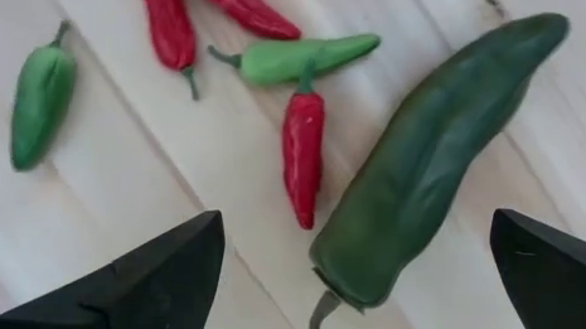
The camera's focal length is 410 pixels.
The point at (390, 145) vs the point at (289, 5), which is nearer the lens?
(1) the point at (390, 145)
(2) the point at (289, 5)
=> (1) the point at (390, 145)
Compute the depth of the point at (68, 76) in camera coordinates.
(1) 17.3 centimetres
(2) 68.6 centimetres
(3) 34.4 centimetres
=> (1) 17.3 centimetres
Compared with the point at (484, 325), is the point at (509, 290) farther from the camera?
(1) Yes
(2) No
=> (2) No
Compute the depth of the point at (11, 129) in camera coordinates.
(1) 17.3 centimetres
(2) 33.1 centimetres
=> (1) 17.3 centimetres
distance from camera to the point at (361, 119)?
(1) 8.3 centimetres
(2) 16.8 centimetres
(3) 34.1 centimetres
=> (2) 16.8 centimetres
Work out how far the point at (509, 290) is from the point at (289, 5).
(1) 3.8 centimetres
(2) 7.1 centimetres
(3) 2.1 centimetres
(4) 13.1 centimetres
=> (4) 13.1 centimetres
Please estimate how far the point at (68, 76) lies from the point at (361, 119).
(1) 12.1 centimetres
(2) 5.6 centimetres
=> (1) 12.1 centimetres
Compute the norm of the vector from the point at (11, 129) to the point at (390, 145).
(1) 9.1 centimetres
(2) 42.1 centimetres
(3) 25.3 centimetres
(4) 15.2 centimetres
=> (4) 15.2 centimetres
